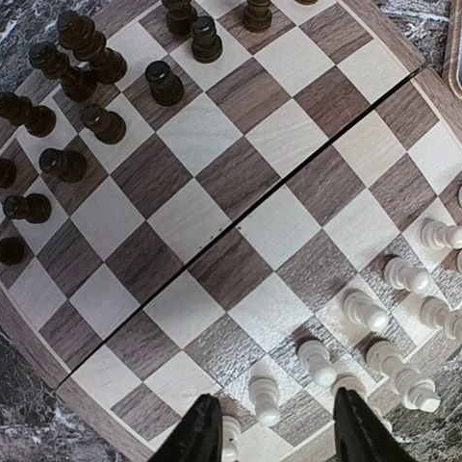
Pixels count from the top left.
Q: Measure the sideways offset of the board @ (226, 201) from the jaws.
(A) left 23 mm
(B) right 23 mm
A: A
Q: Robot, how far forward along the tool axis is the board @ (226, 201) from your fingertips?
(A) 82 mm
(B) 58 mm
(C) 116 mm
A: A
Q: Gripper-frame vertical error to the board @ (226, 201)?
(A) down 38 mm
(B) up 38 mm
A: B
